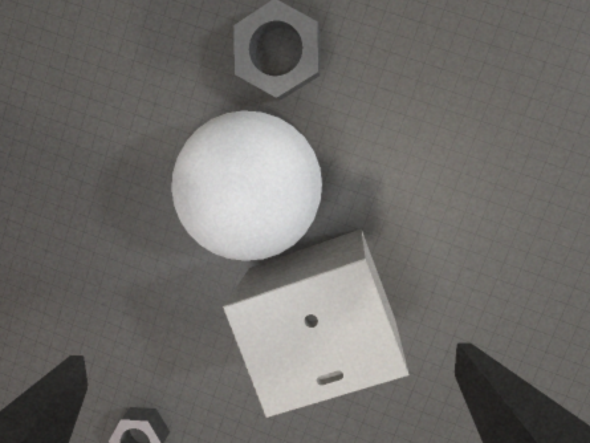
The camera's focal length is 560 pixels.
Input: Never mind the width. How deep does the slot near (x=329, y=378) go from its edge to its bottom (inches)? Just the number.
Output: 0.2
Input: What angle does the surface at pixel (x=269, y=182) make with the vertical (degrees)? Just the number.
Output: 64
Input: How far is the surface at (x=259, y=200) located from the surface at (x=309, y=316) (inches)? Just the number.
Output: 2.1
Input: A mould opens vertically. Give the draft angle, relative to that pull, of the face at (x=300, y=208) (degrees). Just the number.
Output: 36
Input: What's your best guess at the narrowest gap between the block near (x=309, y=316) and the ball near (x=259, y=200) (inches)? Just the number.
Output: 0.3
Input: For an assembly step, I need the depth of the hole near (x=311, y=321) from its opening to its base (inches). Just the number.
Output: 0.3
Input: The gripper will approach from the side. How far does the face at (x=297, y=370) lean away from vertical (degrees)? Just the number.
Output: 90
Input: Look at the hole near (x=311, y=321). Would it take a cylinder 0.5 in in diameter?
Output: no
